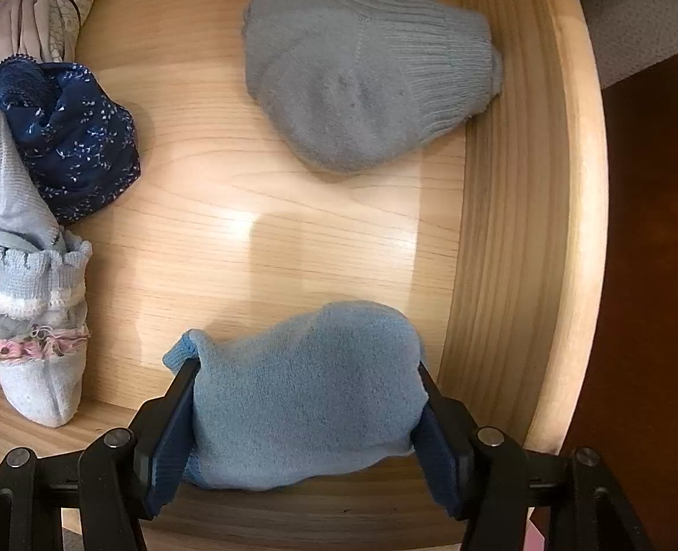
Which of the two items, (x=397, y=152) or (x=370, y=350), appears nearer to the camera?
(x=370, y=350)

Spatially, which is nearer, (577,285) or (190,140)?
(577,285)

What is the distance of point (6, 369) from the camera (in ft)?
0.348

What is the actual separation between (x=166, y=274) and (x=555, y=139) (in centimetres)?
18.5

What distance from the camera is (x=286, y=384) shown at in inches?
3.78

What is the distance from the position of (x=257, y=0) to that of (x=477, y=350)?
18.0 centimetres

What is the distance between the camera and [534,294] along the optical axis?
11.6 cm

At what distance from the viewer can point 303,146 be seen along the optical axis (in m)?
0.139

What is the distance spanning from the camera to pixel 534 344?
0.111m

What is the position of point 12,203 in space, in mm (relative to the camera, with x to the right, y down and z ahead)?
(-134, -30, 100)

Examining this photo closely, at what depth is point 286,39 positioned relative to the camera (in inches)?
4.64

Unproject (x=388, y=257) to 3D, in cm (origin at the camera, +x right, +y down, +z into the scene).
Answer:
(2.5, -0.9, 18.1)

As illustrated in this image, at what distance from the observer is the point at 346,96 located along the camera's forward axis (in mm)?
126

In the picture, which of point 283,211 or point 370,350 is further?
point 283,211

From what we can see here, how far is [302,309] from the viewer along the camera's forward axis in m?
0.179

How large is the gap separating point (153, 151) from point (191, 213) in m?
0.040

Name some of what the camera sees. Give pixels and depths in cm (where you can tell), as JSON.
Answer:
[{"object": "wooden drawer", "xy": [527, 167], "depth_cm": 12.3}, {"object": "beige roll", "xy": [32, 14]}]

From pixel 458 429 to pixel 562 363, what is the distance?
46 millimetres
